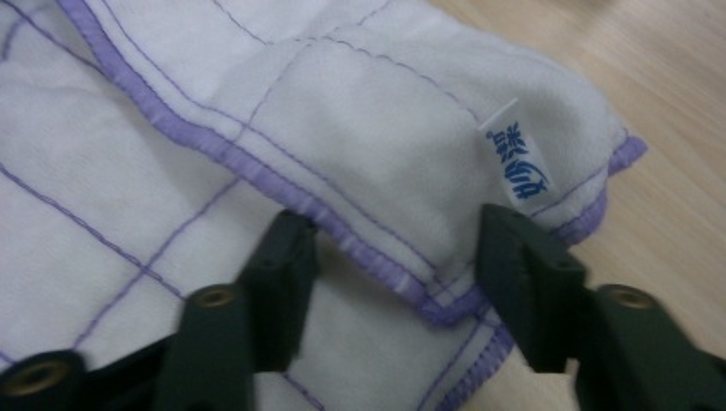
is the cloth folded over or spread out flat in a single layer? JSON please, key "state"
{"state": "folded over"}

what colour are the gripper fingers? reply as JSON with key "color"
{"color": "black"}

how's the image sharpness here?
a bit soft and blurry

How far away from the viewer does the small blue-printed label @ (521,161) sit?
0.089 meters

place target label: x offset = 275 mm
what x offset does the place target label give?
The place target's x offset is 275 mm.

